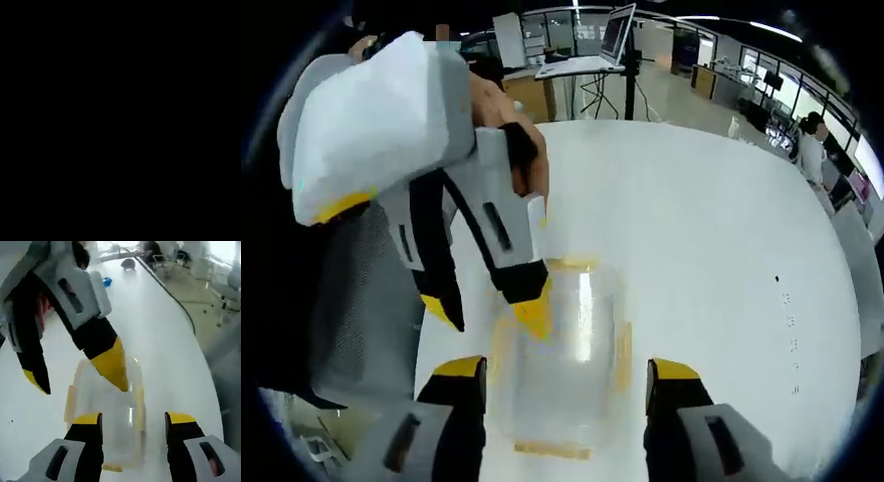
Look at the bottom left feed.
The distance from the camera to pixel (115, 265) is 901 millimeters.
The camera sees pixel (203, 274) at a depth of 1782 millimeters.
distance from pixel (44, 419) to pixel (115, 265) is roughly 1322 millimeters
